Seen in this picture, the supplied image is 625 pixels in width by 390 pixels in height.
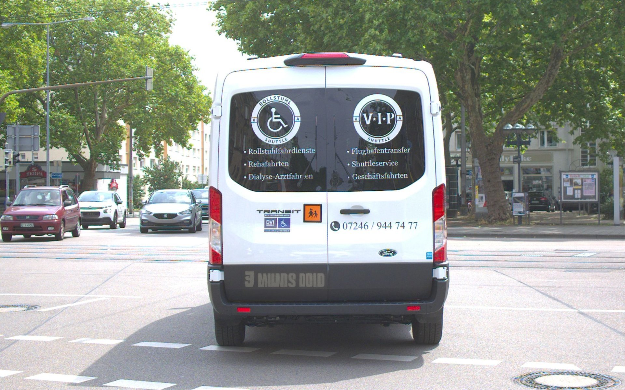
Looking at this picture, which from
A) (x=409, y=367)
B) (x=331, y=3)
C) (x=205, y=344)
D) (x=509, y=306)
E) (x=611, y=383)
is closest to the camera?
(x=611, y=383)

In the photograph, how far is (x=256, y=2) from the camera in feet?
140

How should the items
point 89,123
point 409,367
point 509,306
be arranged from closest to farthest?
point 409,367 → point 509,306 → point 89,123

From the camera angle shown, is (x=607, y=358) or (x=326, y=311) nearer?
(x=326, y=311)

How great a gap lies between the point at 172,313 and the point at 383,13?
87.3ft

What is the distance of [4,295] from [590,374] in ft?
29.9

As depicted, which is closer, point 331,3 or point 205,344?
point 205,344

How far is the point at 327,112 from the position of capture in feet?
28.2

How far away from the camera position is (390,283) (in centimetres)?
858

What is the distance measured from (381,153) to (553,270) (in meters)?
9.75

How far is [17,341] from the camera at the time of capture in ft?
34.9

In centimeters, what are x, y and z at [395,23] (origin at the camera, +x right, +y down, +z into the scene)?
(291, -568, 3803)

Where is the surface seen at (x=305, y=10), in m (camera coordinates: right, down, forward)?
(-0.20, -6.74, 41.78)

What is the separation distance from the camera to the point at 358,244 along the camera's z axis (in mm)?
8564

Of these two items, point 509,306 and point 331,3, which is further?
point 331,3

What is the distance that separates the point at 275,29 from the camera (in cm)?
4260

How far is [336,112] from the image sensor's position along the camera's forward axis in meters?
8.68

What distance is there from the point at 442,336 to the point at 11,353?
3.77 metres

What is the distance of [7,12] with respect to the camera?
207 ft

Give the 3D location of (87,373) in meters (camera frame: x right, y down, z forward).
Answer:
(-1.75, 1.42, 8.76)

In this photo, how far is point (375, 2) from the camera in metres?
38.1

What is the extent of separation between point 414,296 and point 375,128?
4.33ft

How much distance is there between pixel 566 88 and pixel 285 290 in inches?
1729
